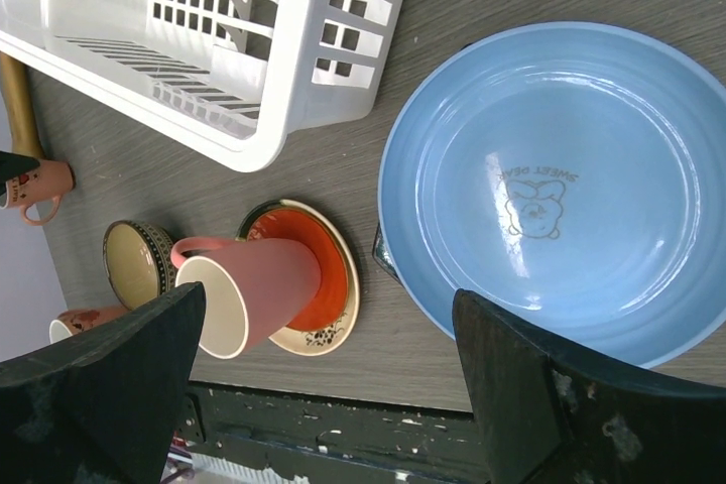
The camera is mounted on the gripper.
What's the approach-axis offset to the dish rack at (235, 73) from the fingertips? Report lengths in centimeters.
23.9 centimeters
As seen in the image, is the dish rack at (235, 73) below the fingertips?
No
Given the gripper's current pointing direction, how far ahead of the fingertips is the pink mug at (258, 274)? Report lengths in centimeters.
10.6 centimeters
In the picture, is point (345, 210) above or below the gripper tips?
Above
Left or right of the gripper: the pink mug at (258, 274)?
Left
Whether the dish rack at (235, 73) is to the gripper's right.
No
